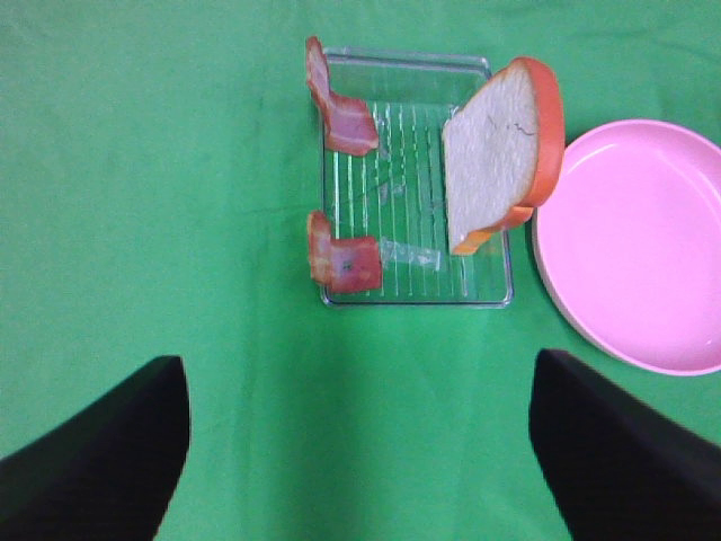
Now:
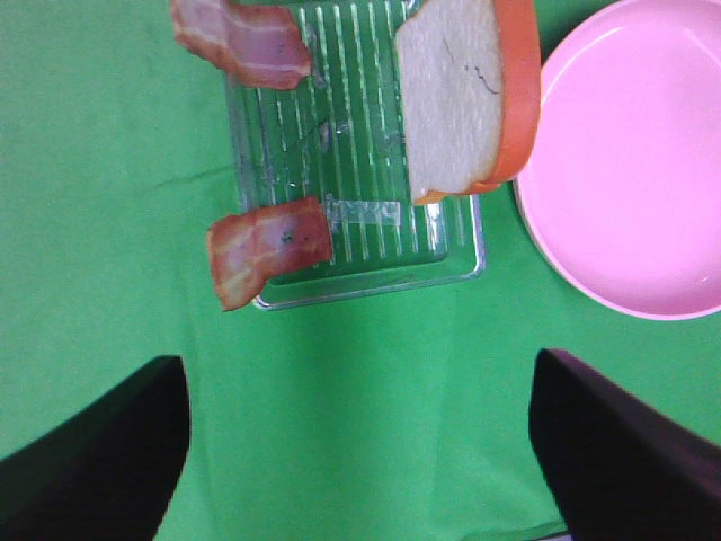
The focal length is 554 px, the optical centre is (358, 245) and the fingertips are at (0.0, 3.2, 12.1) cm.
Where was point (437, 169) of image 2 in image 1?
[478, 212]
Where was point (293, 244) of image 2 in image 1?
[351, 271]
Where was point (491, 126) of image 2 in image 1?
[528, 158]
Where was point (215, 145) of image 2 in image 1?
[296, 190]
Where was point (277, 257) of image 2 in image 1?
[337, 279]
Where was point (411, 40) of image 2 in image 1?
[458, 127]
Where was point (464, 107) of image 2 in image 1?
[505, 155]
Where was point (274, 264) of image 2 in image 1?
[335, 283]
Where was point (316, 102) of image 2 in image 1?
[379, 168]
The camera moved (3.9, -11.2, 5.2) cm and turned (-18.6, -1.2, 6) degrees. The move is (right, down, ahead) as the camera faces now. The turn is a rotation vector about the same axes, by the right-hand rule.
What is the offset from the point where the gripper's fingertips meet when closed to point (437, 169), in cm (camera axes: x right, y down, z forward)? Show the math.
Same point in image 1: (478, 212)
Lens distortion: small
Without the rotation = (478, 212) rotated by (18.6, 1.2, -6) degrees = (486, 6)
Shift in y = 6 − 169 = -163 px
Pixels from centre = 6 − 245 = -239 px
Depth = (focal length × move down − pixels from centre × move ahead) / shift = (554 × (-11.2) − (-239) × 5.2) / (-163) = (-6204.8 − (-1242.8)) / (-163) = -4962 / (-163) = 30.4 cm
Right of the camera = (x − centre x) × depth / focal length = (437 − 358) × 30.4 / 554 = 4.3 cm
Down from the camera = (y − centre y) × depth / focal length = (169 − 245) × 30.4 / 554 = -4.2 cm
From the fingertips = (right, down, depth) − fingertips = (4.3, -4.2, 30.4) − (0.0, 3.2, 12.1) = (4.3, -7.4, 18.3) cm
Would closing now pinch that exact spot? no
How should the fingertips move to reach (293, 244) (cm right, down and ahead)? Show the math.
Same point in image 1: (351, 271)
Lens distortion: small
Without the rotation = (351, 271) rotated by (18.6, 1.2, -6) degrees = (356, 87)
Shift in y = 87 − 244 = -157 px
Pixels from centre = 87 − 245 = -158 px
Depth = (focal length × move down − pixels from centre × move ahead) / shift = (554 × (-11.2) − (-158) × 5.2) / (-157) = (-6204.8 − (-821.6)) / (-157) = -5383.2 / (-157) = 34.3 cm
Right of the camera = (x − centre x) × depth / focal length = (293 − 358) × 34.3 / 554 = -4.0 cm
Down from the camera = (y − centre y) × depth / focal length = (244 − 245) × 34.3 / 554 = -0.1 cm
From the fingertips = (right, down, depth) − fingertips = (-4.0, -0.1, 34.3) − (0.0, 3.2, 12.1) = (-4.0, -3.3, 22.2) cm
Would closing now pinch that exact spot? no
